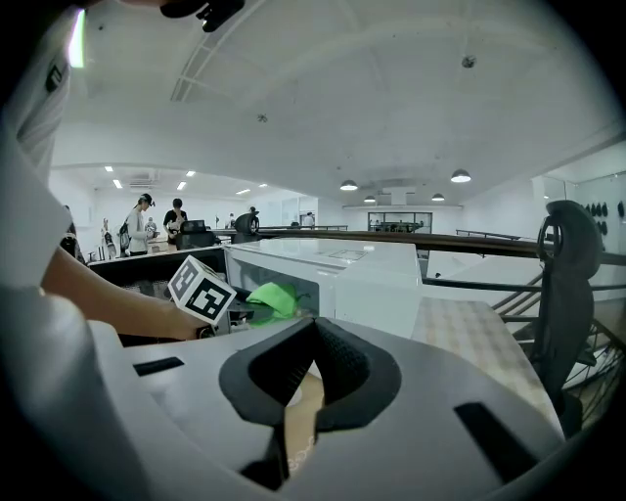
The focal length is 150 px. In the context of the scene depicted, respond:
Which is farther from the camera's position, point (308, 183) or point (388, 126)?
point (308, 183)

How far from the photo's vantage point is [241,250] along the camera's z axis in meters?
0.325

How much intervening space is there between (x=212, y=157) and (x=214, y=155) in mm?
61

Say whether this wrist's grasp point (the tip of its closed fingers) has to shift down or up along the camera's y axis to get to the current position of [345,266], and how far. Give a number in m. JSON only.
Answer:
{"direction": "up", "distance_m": 0.028}

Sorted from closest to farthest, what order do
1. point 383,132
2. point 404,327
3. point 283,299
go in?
point 404,327 < point 283,299 < point 383,132

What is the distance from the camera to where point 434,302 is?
19.53 inches

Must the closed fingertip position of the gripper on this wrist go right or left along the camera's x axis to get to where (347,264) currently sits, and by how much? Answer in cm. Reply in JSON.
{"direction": "right", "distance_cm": 5.0}

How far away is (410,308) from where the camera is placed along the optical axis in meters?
0.112

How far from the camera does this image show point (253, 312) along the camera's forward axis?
26.0 cm

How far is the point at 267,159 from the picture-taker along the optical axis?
11.637ft

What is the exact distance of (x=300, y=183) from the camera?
15.946ft

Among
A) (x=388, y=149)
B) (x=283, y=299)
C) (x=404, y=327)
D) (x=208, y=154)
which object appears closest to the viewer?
(x=404, y=327)

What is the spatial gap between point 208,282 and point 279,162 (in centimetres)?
449.0

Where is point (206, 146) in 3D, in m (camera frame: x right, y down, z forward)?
(-2.253, -2.110, 2.359)

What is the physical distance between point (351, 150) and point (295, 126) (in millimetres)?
1892

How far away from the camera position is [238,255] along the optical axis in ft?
1.100

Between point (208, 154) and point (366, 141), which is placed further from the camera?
point (366, 141)

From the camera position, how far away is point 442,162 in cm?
355.7

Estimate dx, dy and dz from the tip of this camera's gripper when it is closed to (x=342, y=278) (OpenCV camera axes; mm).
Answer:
(36, -20, 40)

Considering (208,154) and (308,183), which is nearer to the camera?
(208,154)

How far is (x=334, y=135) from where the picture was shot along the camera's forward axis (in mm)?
3454

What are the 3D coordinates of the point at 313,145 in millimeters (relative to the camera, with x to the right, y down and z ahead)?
(-11, -2988, 3881)

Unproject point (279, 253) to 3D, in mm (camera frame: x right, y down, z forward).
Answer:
(-61, 13, 255)

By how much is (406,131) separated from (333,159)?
2480 mm

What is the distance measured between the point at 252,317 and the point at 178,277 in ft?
0.494

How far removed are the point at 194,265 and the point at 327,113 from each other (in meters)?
3.950

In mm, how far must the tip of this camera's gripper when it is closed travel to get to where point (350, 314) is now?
62
